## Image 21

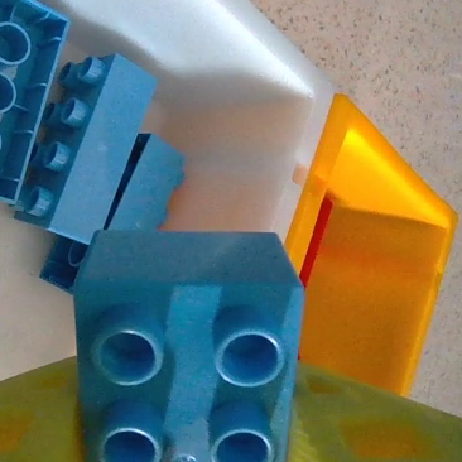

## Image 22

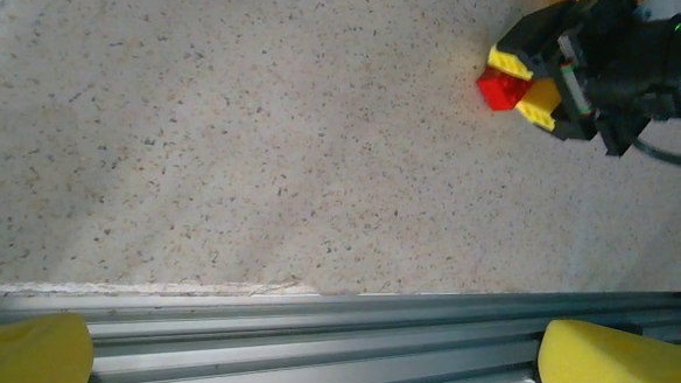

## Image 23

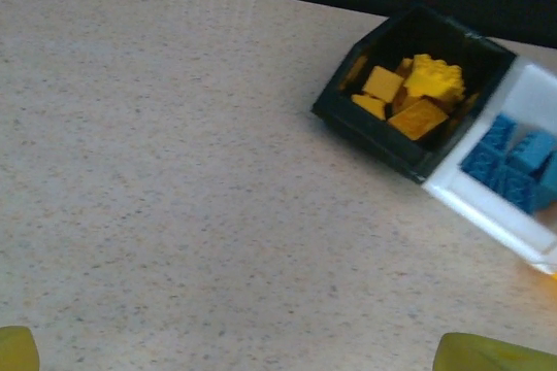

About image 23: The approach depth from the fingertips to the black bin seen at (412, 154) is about 0.265 m.
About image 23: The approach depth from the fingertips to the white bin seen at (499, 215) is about 0.225 m.
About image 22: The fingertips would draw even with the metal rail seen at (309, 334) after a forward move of 0.165 m.
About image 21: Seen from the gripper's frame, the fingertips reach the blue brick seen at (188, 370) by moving 0.001 m right, 0.018 m up and 0.014 m back.
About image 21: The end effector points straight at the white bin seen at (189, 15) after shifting 0.001 m right and 0.057 m up.
